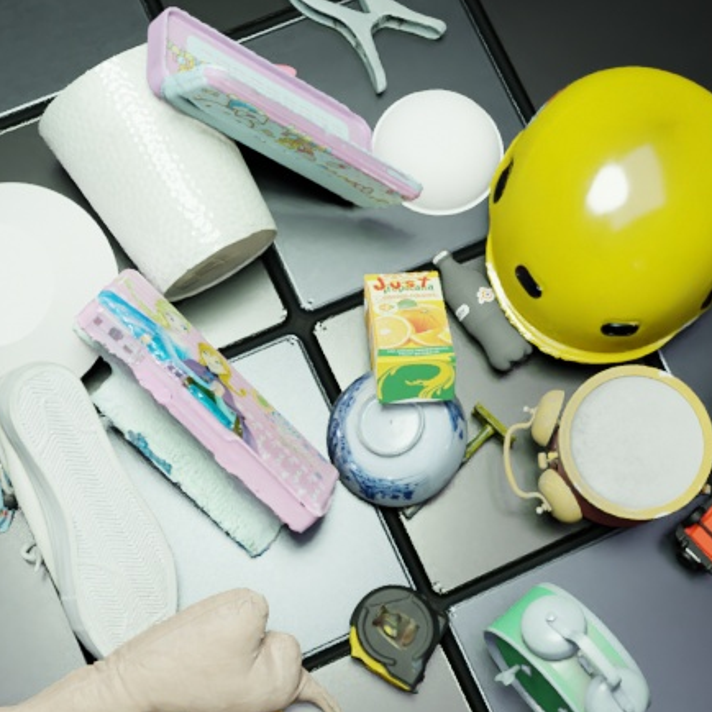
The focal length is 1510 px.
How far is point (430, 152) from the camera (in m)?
1.210
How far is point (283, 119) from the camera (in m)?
1.107
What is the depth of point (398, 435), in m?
1.137
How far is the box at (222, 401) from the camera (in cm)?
113.0
